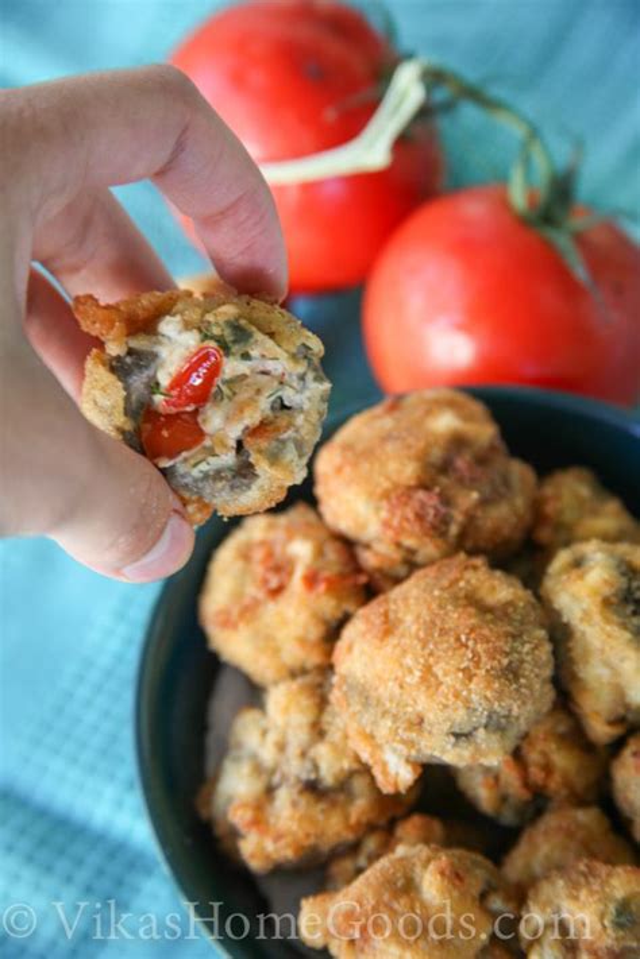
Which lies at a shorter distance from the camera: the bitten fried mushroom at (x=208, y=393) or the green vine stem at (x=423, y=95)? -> The closer one is the bitten fried mushroom.
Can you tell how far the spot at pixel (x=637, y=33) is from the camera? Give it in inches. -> Around 16.1 in.
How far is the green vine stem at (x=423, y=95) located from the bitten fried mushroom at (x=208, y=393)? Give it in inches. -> Roughly 5.9 in.
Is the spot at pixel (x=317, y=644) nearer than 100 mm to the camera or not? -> No
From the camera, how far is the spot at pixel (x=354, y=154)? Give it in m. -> Maybe 0.350 m.
